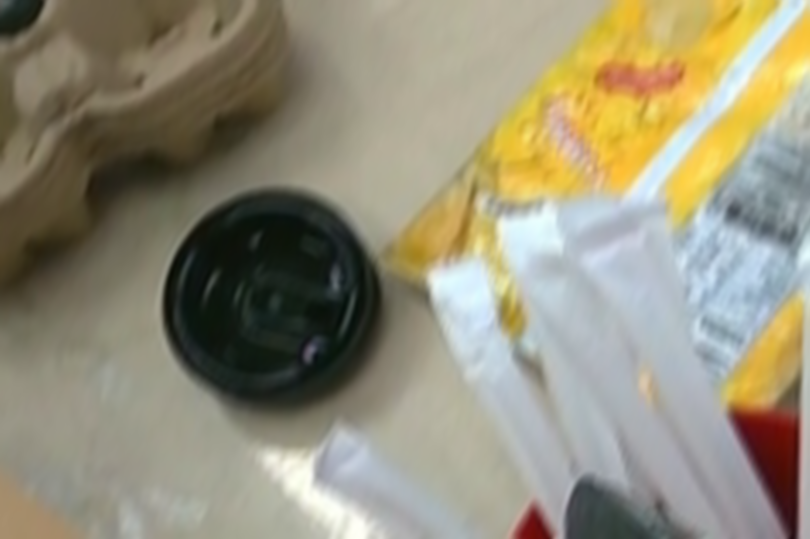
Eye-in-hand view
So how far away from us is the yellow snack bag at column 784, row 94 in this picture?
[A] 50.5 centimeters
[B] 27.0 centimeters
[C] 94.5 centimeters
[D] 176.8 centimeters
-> [A] 50.5 centimeters
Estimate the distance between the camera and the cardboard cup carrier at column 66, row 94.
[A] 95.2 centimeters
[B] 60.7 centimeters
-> [B] 60.7 centimeters
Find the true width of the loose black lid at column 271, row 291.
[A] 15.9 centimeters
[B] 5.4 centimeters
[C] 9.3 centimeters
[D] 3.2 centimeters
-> [C] 9.3 centimeters
